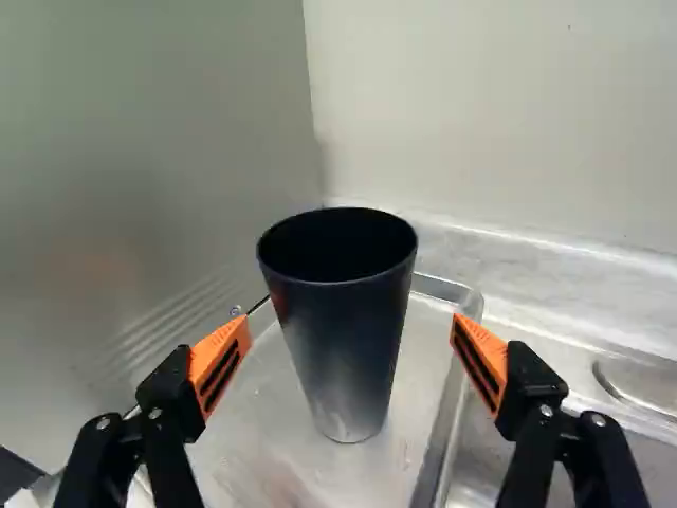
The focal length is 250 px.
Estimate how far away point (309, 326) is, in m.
0.125
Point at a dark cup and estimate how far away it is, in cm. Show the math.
Location: (336, 265)
Opposite edges: (324, 209), (389, 401)
Apparent size = √((389 − 324)² + (401 − 209)²) = 203 px
Real size ≈ 14.8 cm
Distance = focal length × real size / apparent size = 250 × 14.8 / 203 = 18.2 cm
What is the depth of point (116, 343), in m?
0.181
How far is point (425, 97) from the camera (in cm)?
29.7
